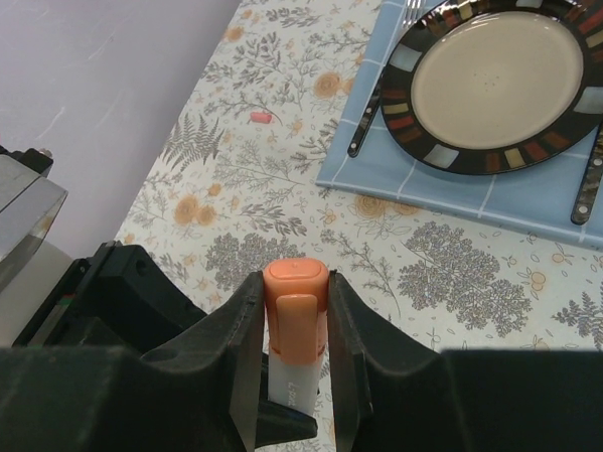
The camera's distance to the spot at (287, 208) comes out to 19 in.
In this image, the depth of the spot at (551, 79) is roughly 15 in.
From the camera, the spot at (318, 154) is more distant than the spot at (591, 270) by 7 in.
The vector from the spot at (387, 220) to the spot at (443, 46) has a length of 8 in.
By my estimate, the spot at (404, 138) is 17 in from the camera.
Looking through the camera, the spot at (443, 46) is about 17 in away.
